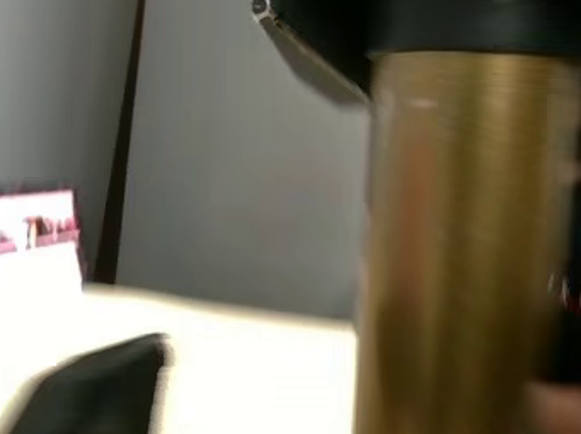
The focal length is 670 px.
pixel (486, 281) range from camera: 3.7 inches.
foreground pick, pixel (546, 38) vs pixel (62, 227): Pixel (546, 38).
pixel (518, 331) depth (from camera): 3.8 inches.
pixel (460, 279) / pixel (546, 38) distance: 1.4 inches.
